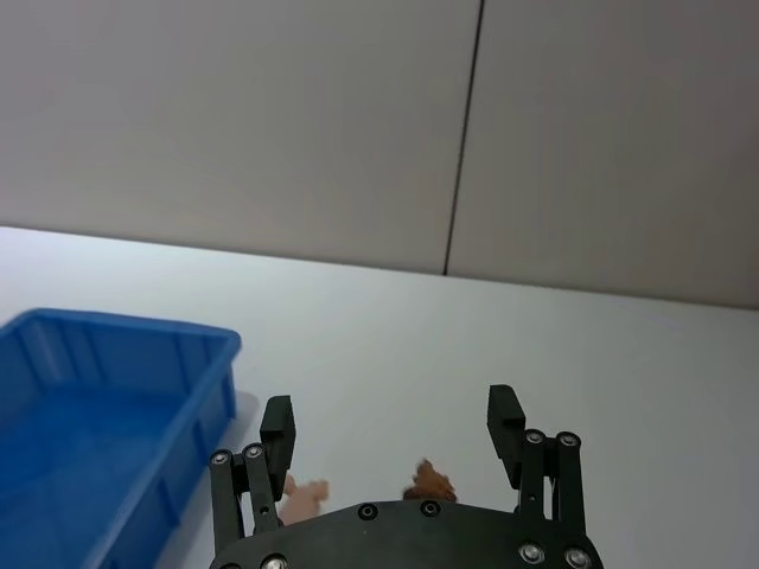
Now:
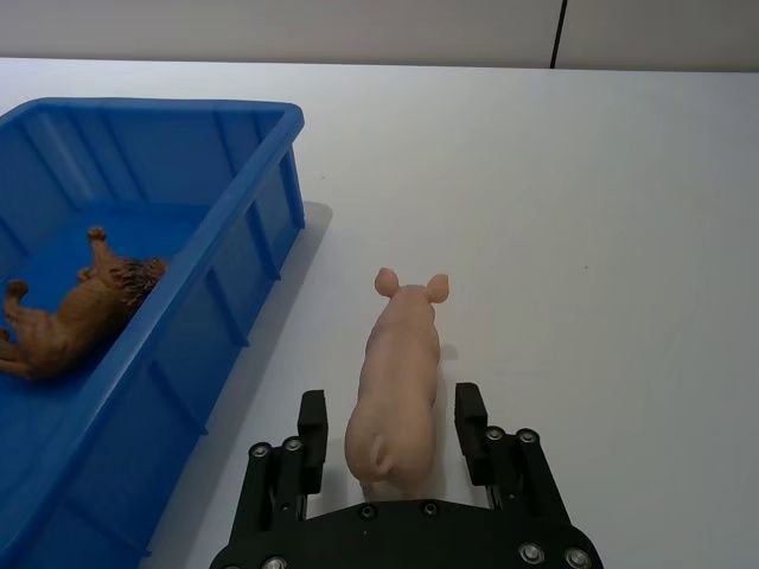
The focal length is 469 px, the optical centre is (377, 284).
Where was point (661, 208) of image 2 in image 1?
hidden
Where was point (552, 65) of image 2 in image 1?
[444, 272]
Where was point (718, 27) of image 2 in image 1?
[555, 262]
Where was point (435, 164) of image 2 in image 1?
[344, 361]
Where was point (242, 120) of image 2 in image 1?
[195, 340]
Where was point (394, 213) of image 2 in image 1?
[306, 406]
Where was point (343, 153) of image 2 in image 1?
[273, 346]
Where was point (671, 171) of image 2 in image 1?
[515, 377]
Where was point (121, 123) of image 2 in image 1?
[99, 332]
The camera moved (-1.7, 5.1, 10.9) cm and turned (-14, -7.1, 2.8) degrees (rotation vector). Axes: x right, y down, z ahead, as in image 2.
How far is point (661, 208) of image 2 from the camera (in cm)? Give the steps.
In image 1: hidden, so can't triangulate
Depth by eye ≈ 29.4 cm
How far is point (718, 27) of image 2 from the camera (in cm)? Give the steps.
In image 1: (555, 262)
Lens distortion: small
Corrected for the turn = (555, 262) rotated by (14, 7.1, -2.8) degrees = (631, 127)
Disparity in y = 127 - 27 = 100 px
Pixels from centre = 127 - 284 = -157 px
Depth = (focal length * move down - pixels from centre * move ahead) / disparity = (469 * 5.1 - (-157) * 10.9) / 100 = (2391.9 - (-1711.3)) / 100 = 4103.2 / 100 = 41.0 cm
